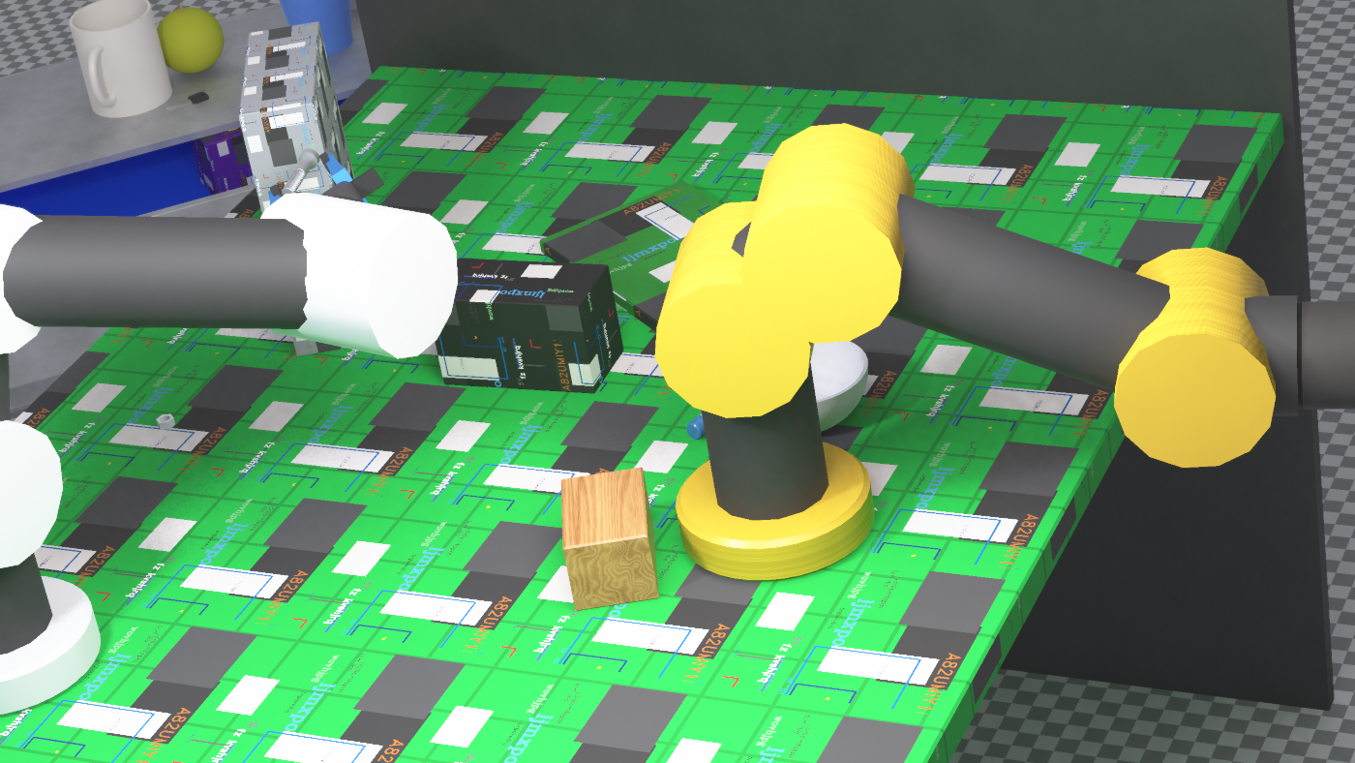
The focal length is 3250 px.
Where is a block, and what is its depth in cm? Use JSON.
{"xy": [609, 539], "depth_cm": 228.7}
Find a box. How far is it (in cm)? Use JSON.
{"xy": [530, 326], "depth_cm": 255.7}
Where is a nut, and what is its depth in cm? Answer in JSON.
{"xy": [165, 421], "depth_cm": 262.2}
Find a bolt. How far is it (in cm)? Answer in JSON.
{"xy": [301, 170], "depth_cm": 254.3}
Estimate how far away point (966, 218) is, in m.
2.222
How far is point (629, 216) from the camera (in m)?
2.796
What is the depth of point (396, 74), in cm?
314.9
